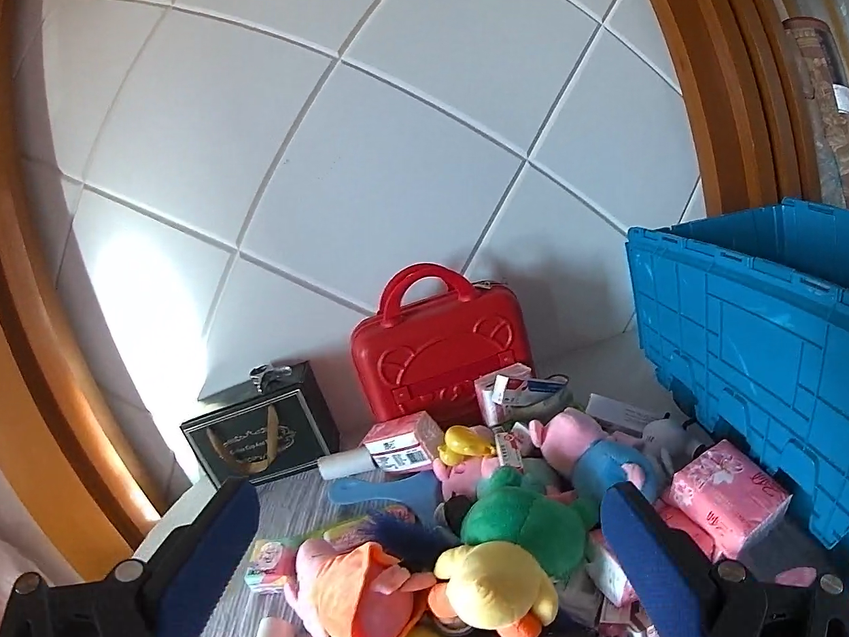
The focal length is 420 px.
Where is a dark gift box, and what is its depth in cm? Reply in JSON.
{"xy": [262, 440], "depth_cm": 73.8}
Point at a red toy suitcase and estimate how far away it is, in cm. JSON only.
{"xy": [442, 352], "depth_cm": 67.3}
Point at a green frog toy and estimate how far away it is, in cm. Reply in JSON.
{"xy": [523, 525], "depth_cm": 35.8}
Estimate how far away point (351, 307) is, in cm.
80.4
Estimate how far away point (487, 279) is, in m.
0.828
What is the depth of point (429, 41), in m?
0.636
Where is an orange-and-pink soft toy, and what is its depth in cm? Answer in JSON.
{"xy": [360, 597], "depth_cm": 33.4}
